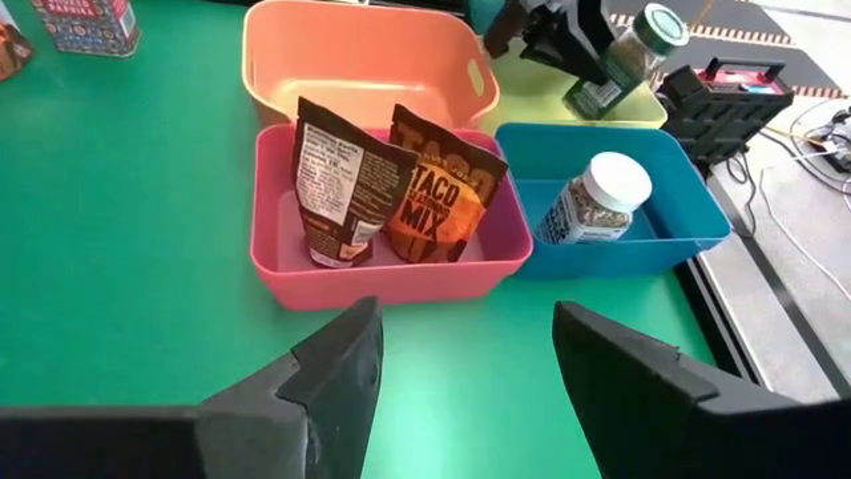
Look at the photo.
Operator: If the robot shifts sideways to the camera's left, does it go away from or toward the white-capped jar?
a: toward b: away from
Robot: b
Operator: Would a small pan to the right move the green cap located at x=660, y=28 closer to the edge of the picture?
a: yes b: no
Robot: b
